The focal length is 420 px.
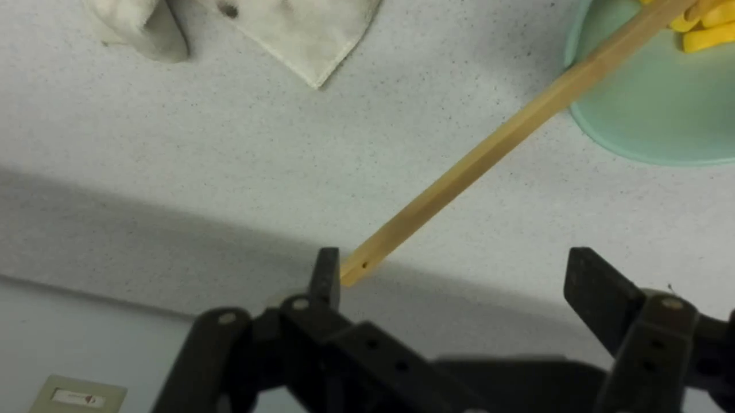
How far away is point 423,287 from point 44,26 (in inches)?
17.72

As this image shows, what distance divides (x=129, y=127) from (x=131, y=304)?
18.8 centimetres

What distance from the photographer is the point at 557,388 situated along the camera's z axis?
3.43 inches

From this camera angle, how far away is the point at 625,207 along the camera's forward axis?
1.318 feet

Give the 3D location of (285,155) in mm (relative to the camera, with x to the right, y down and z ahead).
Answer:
(-78, -48, 389)

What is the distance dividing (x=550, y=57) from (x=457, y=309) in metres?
0.342

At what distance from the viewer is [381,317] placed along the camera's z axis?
502mm

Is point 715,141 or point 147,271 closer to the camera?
point 715,141

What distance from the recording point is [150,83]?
0.342 m

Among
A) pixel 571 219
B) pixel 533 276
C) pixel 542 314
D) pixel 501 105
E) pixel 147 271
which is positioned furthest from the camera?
pixel 542 314

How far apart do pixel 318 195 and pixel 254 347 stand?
12.76 inches

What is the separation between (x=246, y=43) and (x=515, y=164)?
0.242 metres

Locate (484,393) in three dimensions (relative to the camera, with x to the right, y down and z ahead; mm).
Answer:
(23, 37, 84)

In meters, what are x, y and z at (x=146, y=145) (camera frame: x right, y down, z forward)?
(-0.210, -0.058, 0.397)

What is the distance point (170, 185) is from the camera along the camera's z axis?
43.8 centimetres

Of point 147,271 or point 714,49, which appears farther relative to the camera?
point 147,271

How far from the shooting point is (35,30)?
0.315m

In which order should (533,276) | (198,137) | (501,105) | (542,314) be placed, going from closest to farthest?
1. (501,105)
2. (198,137)
3. (533,276)
4. (542,314)

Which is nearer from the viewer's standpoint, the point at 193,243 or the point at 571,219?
the point at 571,219

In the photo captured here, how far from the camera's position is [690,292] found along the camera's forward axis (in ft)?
1.661

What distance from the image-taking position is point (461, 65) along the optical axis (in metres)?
0.303

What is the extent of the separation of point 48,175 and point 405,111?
0.385 m

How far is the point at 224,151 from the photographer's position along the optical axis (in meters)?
0.392
